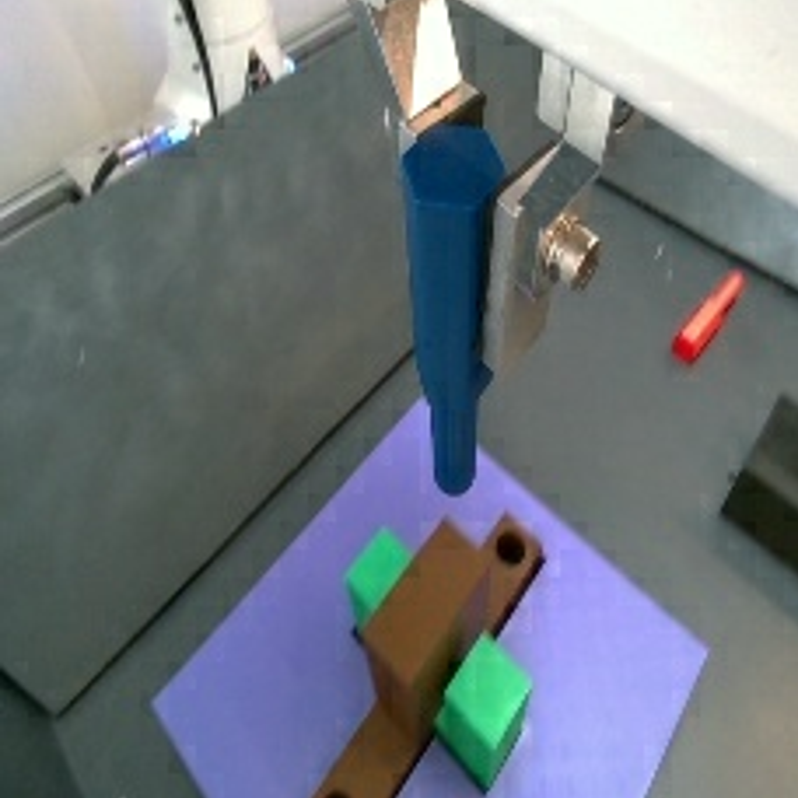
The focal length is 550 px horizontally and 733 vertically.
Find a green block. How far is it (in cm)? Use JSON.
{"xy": [484, 708], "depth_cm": 25.5}
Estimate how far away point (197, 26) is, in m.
0.492
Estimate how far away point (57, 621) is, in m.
0.360
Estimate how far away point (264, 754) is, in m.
0.298
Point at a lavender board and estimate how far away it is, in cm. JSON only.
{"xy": [260, 715], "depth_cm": 30.8}
